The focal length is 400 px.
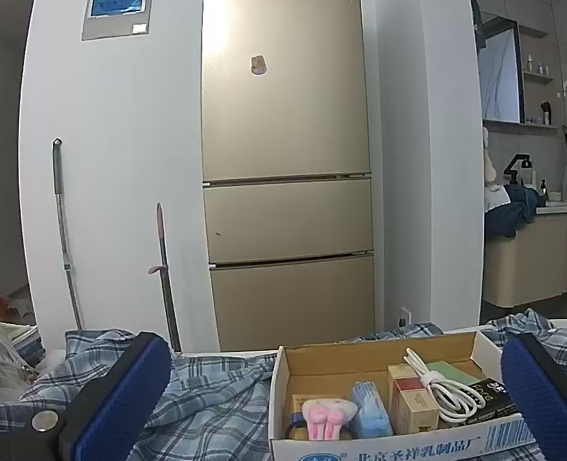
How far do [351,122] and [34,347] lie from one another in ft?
3.490

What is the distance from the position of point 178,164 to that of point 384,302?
114.8 cm

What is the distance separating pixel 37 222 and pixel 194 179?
785 millimetres

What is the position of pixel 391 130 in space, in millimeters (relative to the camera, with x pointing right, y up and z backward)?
(470, 440, -1667)

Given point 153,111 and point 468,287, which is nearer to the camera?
point 468,287

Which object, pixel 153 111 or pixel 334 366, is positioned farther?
pixel 153 111

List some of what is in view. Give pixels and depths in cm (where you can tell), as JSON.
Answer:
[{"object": "gold fridge", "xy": [286, 146], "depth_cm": 119.6}, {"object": "white cable", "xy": [444, 389]}, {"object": "shallow cardboard box", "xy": [402, 450], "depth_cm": 26.6}]

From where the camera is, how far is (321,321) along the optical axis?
1.276 metres

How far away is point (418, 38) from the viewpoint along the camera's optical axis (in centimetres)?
133.5

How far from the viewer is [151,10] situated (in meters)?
1.540

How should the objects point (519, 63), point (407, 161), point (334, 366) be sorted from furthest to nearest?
point (519, 63) → point (407, 161) → point (334, 366)

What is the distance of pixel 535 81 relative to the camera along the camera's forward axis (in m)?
1.819

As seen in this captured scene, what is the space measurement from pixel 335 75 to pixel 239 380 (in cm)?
102.2

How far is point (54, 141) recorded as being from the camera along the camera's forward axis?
1556mm

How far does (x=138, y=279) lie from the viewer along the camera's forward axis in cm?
167.8

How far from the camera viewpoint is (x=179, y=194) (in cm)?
165.9

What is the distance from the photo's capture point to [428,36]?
129.2 cm

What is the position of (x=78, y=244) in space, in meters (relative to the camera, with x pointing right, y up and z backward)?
(-0.929, -0.068, -1.625)
